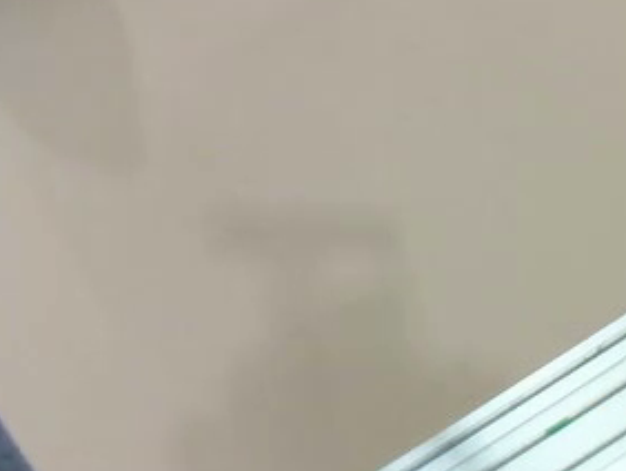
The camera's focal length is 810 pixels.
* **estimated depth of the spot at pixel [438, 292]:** 15.3 inches.
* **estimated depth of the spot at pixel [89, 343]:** 15.7 inches.
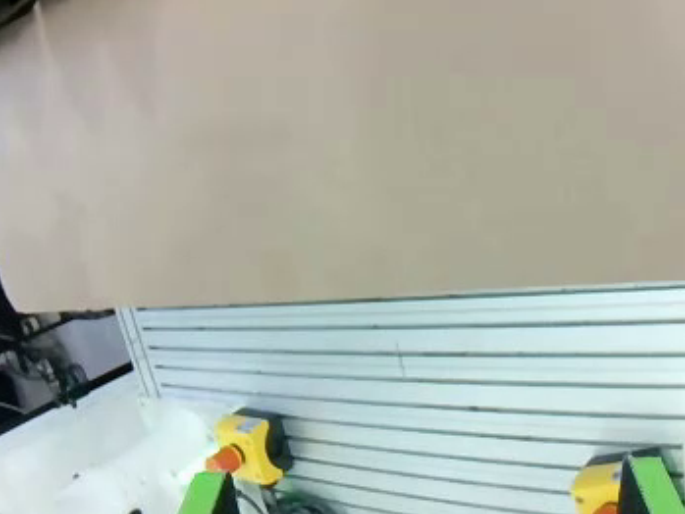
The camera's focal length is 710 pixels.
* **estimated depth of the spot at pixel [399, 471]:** 31.3 inches.
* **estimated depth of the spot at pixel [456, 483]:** 29.4 inches.
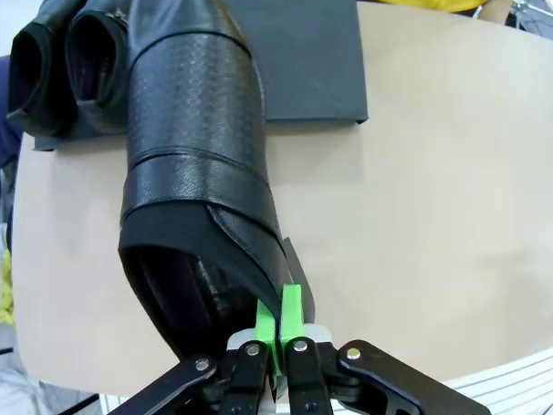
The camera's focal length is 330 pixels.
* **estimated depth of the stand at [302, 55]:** 14.3 inches.
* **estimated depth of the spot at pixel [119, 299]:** 15.7 inches.
